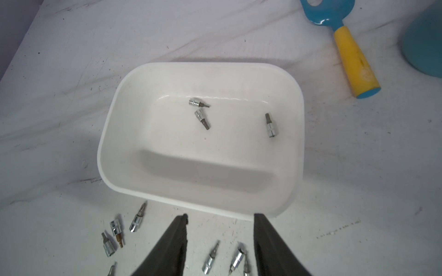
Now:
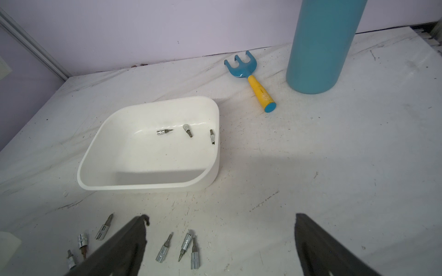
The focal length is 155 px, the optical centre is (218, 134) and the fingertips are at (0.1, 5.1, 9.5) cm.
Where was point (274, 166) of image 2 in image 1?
[358, 186]
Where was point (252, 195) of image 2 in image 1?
[321, 218]
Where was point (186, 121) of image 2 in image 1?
[234, 93]
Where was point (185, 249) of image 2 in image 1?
[235, 266]
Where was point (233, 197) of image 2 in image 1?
[296, 216]
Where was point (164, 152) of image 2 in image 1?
[202, 135]
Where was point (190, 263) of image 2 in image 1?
out of view
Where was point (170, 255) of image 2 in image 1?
[217, 265]
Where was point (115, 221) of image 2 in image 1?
[148, 211]
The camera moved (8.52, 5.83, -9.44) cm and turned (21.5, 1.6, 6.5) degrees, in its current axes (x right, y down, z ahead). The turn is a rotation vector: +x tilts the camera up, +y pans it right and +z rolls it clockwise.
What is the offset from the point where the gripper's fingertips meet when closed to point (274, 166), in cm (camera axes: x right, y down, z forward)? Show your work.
In image 1: (358, 186)
Lens distortion: small
Corrected for the turn = (358, 186) rotated by (-21.5, -1.6, -6.5) degrees = (387, 240)
Shift in x = 387 − 274 = 113 px
Pixels from centre = 387 − 218 = 169 px
Depth = (focal length × move right − pixels from centre × move ahead) ÷ shift = (155 × 8.52 − 169 × (-9.44)) ÷ 113 = (1320.6 − (-1595.36)) ÷ 113 = 2915.96 ÷ 113 = 25.8 cm
Right of the camera ≈ 9.4 cm
Down from the camera ≈ 5.0 cm
Offset = (right, down, depth) − fingertips = (9.4, 5.0, 25.8) − (0.1, 5.1, 9.5) = (9.3, -0.1, 16.3) cm
Would closing now pinch that exact spot? no
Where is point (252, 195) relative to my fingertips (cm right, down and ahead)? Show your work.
In image 1: (321, 218)
Lens distortion: small
Corrected for the turn = (321, 218) rotated by (-21.5, -1.6, -6.5) degrees = (363, 296)
Shift in x = 363 − 252 = 111 px
Pixels from centre = 363 − 218 = 145 px
Depth = (focal length × move right − pixels from centre × move ahead) ÷ shift = (155 × 8.52 − 145 × (-9.44)) ÷ 111 = (1320.6 − (-1368.8)) ÷ 111 = 2689.4 ÷ 111 = 24.2 cm
Right of the camera ≈ 5.3 cm
Down from the camera ≈ 8.9 cm
Offset = (right, down, depth) − fingertips = (5.3, 8.9, 24.2) − (0.1, 5.1, 9.5) = (5.2, 3.8, 14.7) cm
Would closing now pinch that exact spot? no
